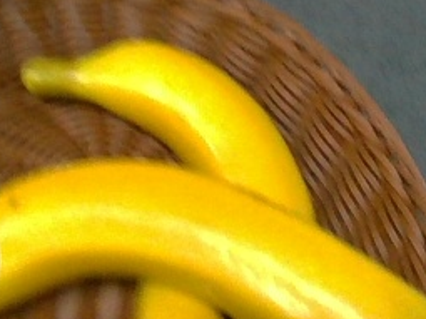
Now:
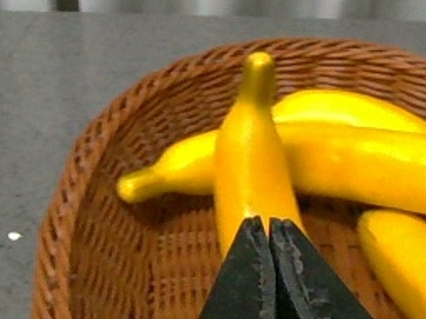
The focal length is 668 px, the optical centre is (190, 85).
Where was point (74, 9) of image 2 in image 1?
out of view
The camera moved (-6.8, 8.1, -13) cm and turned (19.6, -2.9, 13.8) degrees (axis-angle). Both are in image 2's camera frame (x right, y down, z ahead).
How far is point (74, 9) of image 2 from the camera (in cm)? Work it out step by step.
Match in image 1: out of view, so can't triangulate
Depth by eye: about 65.5 cm
